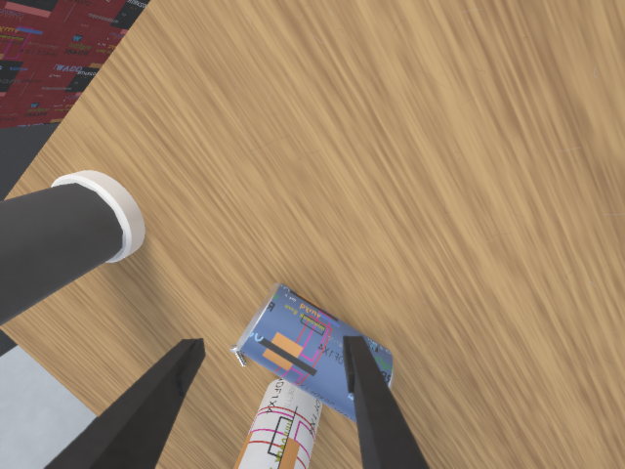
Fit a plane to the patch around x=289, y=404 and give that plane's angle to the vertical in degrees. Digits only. 0
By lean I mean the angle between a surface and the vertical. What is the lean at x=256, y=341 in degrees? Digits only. 75
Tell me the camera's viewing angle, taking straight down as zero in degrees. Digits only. 29
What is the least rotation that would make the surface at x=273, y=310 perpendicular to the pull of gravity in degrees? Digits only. 63
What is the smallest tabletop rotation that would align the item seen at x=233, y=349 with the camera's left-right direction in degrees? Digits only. 70
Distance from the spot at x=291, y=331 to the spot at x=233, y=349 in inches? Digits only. 5
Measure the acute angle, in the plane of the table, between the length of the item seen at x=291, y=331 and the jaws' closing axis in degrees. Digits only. 30
